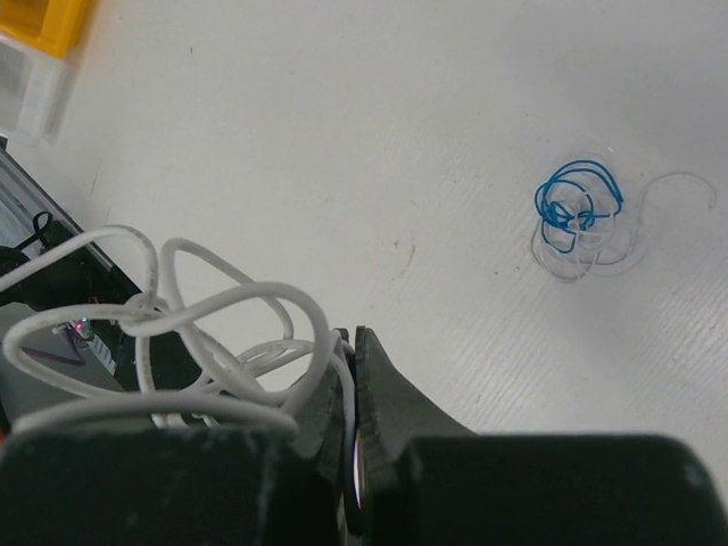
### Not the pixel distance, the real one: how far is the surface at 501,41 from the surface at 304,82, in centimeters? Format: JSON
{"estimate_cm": 17}

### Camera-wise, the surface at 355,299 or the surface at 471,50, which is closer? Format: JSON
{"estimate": "surface at 471,50"}

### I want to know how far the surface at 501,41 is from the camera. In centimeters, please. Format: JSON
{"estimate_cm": 36}

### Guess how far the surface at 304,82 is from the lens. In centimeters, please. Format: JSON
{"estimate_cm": 44}

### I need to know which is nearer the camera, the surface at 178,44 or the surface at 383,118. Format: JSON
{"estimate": "surface at 383,118"}

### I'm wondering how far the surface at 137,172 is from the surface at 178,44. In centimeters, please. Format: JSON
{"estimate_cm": 15}

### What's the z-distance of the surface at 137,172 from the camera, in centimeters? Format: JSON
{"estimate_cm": 56}

